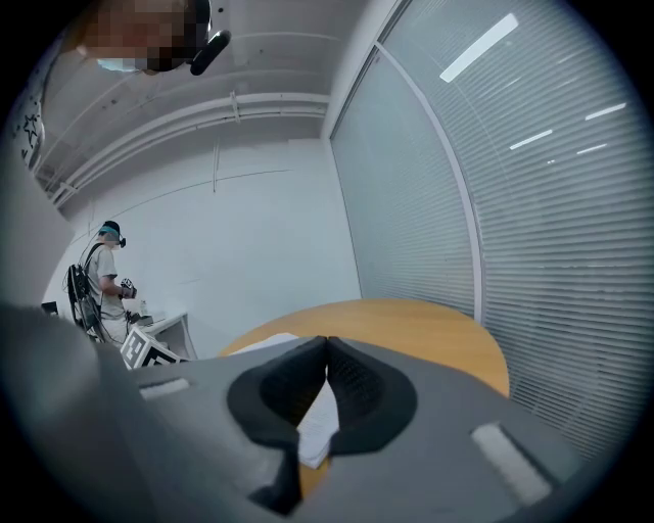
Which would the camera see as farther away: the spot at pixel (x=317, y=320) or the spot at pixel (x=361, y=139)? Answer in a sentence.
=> Between the spot at pixel (x=317, y=320) and the spot at pixel (x=361, y=139), the greater distance from the camera belongs to the spot at pixel (x=361, y=139).
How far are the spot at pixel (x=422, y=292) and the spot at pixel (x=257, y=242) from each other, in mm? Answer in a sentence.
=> From the spot at pixel (x=422, y=292) to the spot at pixel (x=257, y=242) it is 1528 millimeters.
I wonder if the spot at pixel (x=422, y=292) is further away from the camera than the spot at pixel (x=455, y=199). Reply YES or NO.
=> YES
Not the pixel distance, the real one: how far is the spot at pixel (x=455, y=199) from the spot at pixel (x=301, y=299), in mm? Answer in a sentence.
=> The 3D distance between the spot at pixel (x=455, y=199) and the spot at pixel (x=301, y=299) comes to 1501 millimeters.
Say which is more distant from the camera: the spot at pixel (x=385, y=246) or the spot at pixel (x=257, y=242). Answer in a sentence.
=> Seen from the camera, of the spot at pixel (x=385, y=246) and the spot at pixel (x=257, y=242) the further one is the spot at pixel (x=257, y=242).
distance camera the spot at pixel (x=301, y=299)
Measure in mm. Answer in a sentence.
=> The estimated depth of the spot at pixel (x=301, y=299) from the camera is 1581 millimeters.
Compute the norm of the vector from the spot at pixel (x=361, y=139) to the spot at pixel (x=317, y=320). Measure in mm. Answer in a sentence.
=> The real-world distance between the spot at pixel (x=361, y=139) and the spot at pixel (x=317, y=320) is approximately 1351 millimeters.
